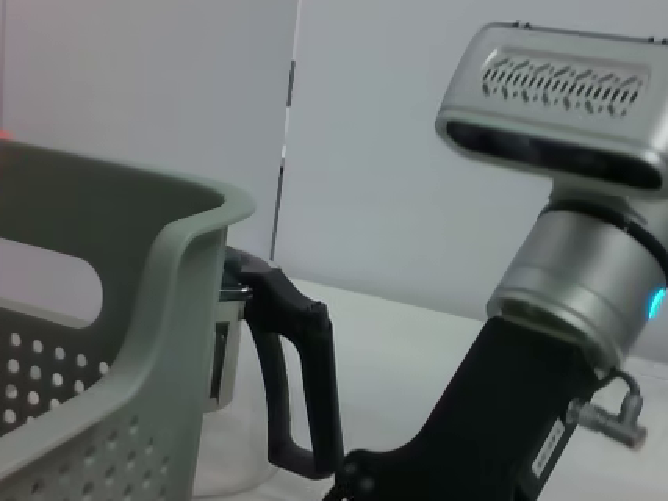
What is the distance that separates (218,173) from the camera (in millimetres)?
792

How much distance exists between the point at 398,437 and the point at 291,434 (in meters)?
0.08

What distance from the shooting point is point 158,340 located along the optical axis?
0.802ft

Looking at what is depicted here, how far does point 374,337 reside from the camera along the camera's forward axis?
0.79 metres

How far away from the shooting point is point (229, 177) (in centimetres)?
81.3

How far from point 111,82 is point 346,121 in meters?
0.29

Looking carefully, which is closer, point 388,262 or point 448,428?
point 448,428

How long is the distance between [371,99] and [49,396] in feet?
1.83

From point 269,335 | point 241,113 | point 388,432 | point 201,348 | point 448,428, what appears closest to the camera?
point 201,348

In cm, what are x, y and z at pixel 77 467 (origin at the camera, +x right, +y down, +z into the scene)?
(-6.1, 5.2, 23.2)

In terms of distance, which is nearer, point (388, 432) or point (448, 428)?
point (448, 428)

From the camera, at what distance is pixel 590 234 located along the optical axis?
358 mm

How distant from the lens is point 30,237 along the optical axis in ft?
1.17

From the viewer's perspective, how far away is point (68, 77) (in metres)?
0.59

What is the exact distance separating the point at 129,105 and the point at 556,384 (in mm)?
409

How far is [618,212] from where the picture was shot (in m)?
0.36

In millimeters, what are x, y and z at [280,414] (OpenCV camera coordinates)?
(-28, 86, 504)
